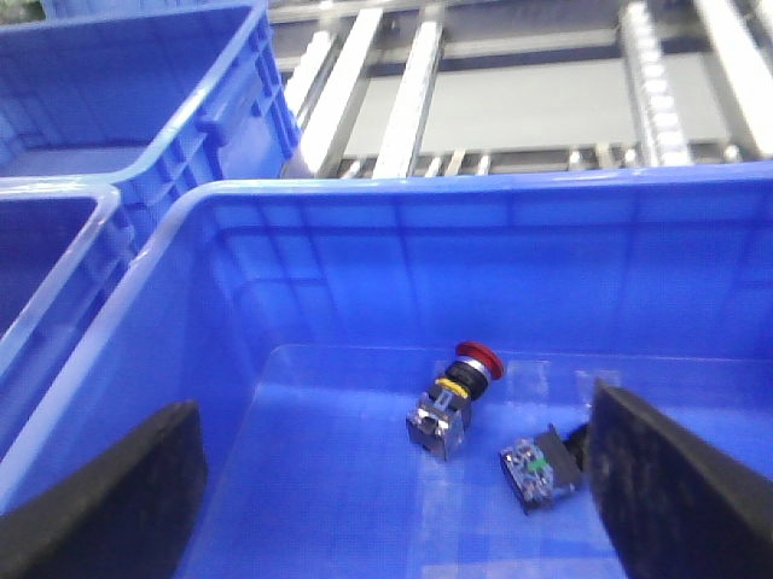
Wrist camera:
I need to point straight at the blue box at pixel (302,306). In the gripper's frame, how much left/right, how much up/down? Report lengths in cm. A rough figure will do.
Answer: Move the gripper 7 centimetres left and 11 centimetres down.
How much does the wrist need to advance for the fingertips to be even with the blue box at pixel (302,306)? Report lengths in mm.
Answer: About 322 millimetres, forward only.
